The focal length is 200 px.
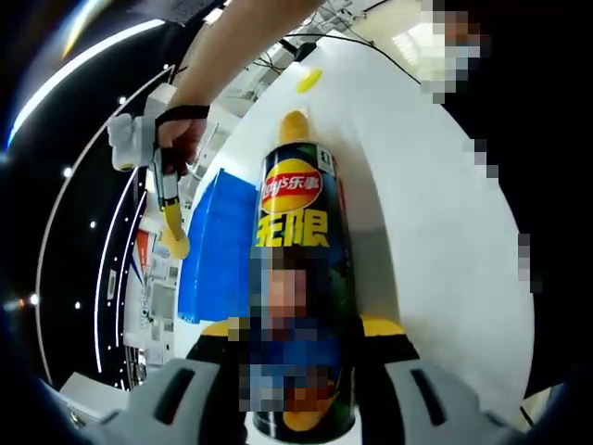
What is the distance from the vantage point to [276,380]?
67 millimetres

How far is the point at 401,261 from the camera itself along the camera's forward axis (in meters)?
0.11

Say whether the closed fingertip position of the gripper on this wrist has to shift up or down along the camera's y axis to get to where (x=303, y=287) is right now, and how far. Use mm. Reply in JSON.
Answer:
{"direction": "up", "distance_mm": 21}

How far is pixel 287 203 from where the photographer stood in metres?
0.12

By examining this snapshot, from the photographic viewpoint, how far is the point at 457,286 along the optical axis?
8.1cm

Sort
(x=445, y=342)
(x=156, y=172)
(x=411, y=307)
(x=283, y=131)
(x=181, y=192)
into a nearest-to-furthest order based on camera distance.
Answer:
(x=445, y=342), (x=411, y=307), (x=283, y=131), (x=156, y=172), (x=181, y=192)

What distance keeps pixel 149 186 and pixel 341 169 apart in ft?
22.71

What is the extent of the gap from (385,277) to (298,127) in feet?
0.49

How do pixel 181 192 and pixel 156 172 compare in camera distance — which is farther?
pixel 181 192

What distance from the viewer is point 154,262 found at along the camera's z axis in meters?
1.76

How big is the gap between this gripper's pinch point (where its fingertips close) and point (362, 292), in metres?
0.04

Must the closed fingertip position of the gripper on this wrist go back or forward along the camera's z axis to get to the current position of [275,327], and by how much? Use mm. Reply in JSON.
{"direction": "back", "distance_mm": 43}

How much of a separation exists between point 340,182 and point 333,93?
0.17 m

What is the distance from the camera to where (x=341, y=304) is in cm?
9.5

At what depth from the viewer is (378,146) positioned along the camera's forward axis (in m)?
0.15

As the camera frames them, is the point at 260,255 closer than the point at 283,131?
Yes

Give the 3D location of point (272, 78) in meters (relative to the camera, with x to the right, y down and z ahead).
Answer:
(-0.387, -1.819, 1.891)

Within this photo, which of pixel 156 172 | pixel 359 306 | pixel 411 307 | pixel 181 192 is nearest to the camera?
pixel 411 307

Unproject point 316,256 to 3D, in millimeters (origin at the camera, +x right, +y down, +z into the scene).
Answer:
(7, 17, 105)

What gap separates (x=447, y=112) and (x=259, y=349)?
205 millimetres

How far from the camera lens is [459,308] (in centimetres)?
7.6

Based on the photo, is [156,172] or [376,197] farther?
[156,172]

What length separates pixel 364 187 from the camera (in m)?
0.15

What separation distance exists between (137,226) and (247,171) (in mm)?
6703

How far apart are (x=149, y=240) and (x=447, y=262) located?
7.17m

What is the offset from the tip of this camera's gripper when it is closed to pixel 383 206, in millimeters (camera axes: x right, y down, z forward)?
(61, -65, 13)

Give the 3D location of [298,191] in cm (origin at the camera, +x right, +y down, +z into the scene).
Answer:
(-0.3, -2.2, 12.2)
